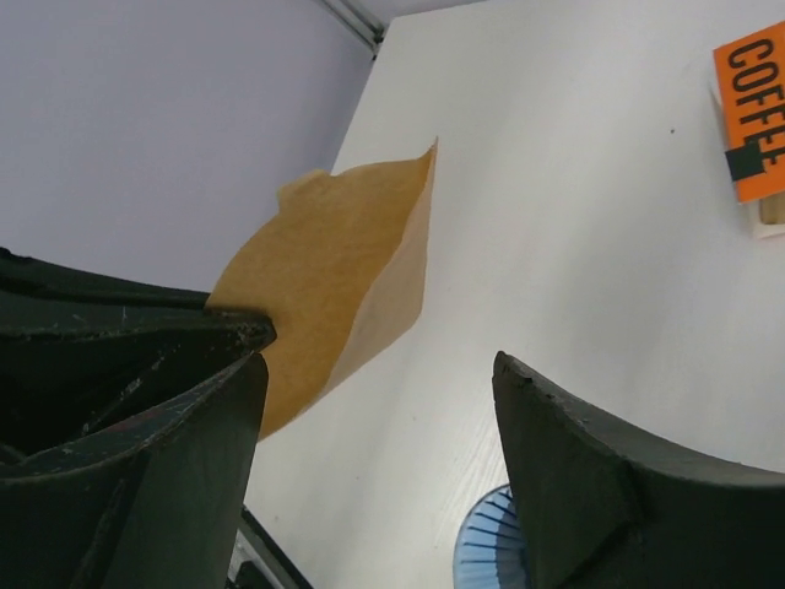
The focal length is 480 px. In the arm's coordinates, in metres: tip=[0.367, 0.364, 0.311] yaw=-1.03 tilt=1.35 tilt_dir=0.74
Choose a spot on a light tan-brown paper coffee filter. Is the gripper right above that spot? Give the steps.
Light tan-brown paper coffee filter: at (334, 269)
Where the gripper would land: (634, 445)
Gap right in the image ≈ -0.009 m
Gap up in the image ≈ 0.030 m
Image right, in the arm's axes = (cos(yaw), sin(yaw)) = (cos(-1.03), sin(-1.03)) = (0.515, -0.857)
Image up, in the arm's axes = (-sin(yaw), cos(yaw)) = (0.857, 0.515)
Move = gap right × image right + gap up × image up = -0.009 × (0.515, -0.857) + 0.030 × (0.857, 0.515) = (0.021, 0.023) m
New position = tip + move = (0.367, 0.364) + (0.021, 0.023) = (0.388, 0.387) m
Length of the move = √(0.021² + 0.023²) = 0.031 m
Lined up (within 0.02 m)? 0.031 ≥ 0.02, so no
